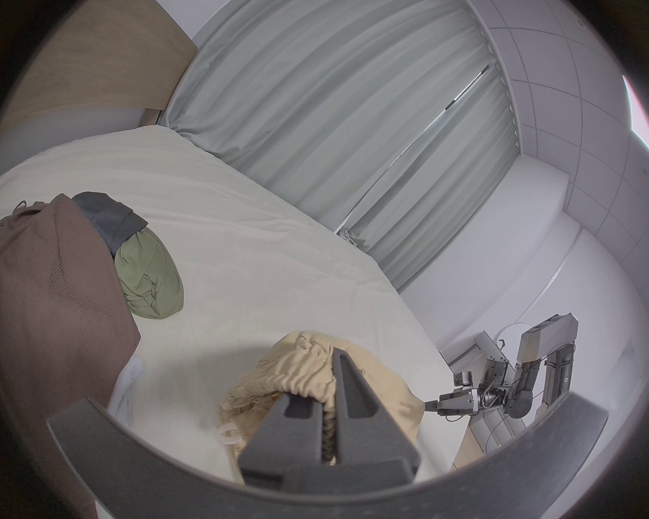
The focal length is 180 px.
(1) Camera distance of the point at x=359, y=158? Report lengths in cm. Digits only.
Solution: 109.0
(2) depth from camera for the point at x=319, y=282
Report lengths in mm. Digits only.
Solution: 581
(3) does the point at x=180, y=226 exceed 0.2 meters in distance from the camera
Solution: Yes
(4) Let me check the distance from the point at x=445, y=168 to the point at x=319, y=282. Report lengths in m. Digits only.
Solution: 1.545
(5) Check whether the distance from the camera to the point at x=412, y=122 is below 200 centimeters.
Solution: Yes
